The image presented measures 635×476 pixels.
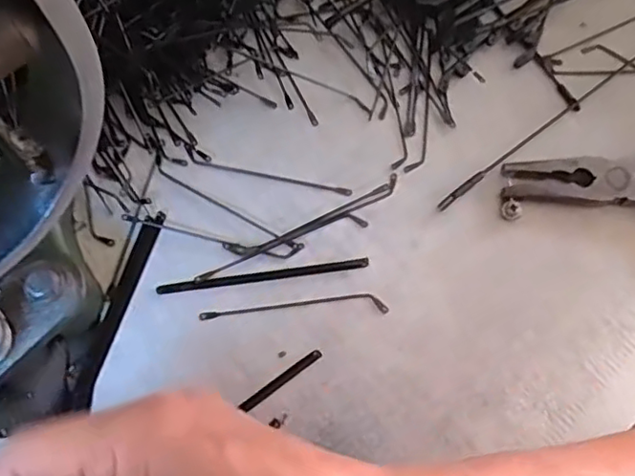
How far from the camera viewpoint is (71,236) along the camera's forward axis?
29.4cm

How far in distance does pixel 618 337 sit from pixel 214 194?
0.206 metres

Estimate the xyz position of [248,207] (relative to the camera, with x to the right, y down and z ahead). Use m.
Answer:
(-0.034, -0.015, 0.301)

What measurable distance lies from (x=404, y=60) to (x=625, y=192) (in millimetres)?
131

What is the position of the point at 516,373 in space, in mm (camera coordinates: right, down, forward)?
(92, 63, 283)

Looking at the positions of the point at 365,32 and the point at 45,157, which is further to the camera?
the point at 365,32

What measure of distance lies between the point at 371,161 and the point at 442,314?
0.085 metres

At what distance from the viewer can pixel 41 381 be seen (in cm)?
26.9

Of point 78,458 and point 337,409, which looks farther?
point 337,409

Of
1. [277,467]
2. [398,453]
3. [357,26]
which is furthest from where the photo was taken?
[357,26]

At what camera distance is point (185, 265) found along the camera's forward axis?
289 millimetres

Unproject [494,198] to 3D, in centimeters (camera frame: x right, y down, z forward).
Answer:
(8.8, -2.0, 30.5)

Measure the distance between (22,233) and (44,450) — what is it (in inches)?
2.58

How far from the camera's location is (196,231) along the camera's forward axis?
29.5cm

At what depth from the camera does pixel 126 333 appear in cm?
27.9

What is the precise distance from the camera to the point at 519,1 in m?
0.341

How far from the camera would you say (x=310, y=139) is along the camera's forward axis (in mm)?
316

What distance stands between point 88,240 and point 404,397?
16.6cm

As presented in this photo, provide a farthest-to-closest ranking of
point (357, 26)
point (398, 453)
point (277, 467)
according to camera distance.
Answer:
point (357, 26), point (398, 453), point (277, 467)

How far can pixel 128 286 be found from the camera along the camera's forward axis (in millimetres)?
286

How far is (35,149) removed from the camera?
18.3cm

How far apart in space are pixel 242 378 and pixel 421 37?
0.203 meters

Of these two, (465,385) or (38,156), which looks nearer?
(38,156)
